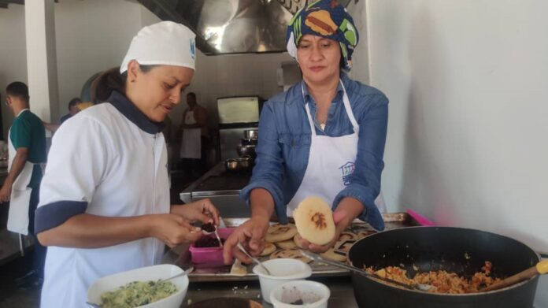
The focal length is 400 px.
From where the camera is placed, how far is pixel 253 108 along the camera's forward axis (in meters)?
6.80

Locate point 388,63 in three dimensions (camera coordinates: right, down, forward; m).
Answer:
(0.65, -0.51, 2.25)

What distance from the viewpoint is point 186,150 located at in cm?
734

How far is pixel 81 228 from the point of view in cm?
106

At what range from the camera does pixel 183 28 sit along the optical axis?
55.1 inches

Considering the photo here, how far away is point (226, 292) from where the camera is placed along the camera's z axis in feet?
3.69

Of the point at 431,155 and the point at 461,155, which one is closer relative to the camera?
the point at 461,155

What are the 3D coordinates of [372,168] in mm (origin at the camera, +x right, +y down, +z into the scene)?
(372, 56, 1496)

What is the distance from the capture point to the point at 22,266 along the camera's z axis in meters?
4.16

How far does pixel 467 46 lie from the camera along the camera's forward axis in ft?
4.01

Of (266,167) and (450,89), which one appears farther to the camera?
(266,167)

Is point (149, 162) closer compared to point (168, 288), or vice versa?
point (168, 288)

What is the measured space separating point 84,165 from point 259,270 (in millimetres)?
578

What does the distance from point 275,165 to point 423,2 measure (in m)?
0.90

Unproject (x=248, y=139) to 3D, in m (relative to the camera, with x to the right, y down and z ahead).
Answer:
(-0.27, -0.15, 4.18)

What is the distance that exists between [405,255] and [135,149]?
91 centimetres

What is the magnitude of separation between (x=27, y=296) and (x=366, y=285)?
12.1ft

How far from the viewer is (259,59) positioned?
26.4ft

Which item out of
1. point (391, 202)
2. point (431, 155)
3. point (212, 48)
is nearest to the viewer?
point (431, 155)

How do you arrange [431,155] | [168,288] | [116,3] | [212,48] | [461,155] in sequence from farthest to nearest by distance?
[116,3] → [212,48] → [431,155] → [461,155] → [168,288]

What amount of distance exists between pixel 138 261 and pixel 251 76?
7.06 meters

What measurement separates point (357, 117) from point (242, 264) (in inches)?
30.7

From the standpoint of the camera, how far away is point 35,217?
1072 mm
